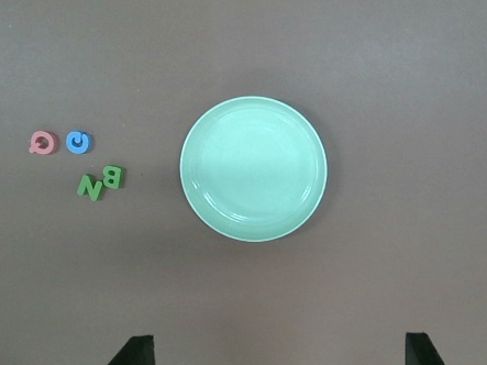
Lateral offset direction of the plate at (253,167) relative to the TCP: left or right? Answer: Left
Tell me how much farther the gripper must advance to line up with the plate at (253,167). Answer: 438 millimeters
